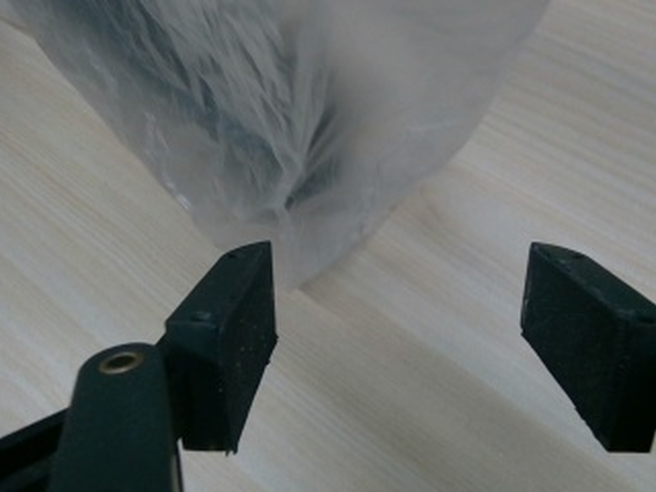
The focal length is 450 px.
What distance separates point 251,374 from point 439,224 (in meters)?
0.14

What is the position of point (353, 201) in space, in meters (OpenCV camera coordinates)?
(0.012, -0.021, 0.209)

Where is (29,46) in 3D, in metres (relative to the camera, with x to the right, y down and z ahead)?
(-0.177, -0.119, 0.278)

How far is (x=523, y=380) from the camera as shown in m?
0.17

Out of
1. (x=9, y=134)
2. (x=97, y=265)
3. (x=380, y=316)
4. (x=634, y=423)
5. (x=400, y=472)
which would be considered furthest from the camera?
(x=9, y=134)

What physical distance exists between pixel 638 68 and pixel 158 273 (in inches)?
10.44

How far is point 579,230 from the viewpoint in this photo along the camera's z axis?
0.632 feet

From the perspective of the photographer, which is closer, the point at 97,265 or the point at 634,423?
the point at 634,423

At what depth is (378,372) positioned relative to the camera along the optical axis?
0.18 meters

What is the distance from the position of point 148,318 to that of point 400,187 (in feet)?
0.42

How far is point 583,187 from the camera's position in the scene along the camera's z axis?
0.659 feet

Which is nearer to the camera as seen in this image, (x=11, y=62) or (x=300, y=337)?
(x=300, y=337)

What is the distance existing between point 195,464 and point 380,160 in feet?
0.50

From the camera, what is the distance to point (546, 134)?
0.21 m

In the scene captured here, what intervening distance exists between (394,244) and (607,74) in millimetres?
151

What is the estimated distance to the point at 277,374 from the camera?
184 mm

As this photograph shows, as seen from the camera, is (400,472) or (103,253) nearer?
(400,472)

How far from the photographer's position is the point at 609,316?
0.07 metres

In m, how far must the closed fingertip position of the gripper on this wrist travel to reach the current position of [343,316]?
0.08

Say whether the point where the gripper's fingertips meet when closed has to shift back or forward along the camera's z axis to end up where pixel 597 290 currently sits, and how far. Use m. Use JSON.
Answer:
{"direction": "back", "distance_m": 0.036}

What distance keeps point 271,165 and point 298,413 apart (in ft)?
0.37

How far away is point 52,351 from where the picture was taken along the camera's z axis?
20.0cm

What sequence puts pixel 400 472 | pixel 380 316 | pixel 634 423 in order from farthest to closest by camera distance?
1. pixel 380 316
2. pixel 400 472
3. pixel 634 423

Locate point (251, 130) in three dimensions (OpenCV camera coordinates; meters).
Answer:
(-0.036, -0.055, 0.216)

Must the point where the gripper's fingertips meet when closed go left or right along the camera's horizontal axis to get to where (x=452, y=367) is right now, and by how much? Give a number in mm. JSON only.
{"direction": "right", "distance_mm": 33}

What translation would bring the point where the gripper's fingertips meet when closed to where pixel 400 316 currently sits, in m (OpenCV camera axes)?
(0.014, 0.024, 0.076)

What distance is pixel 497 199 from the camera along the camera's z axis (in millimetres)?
204
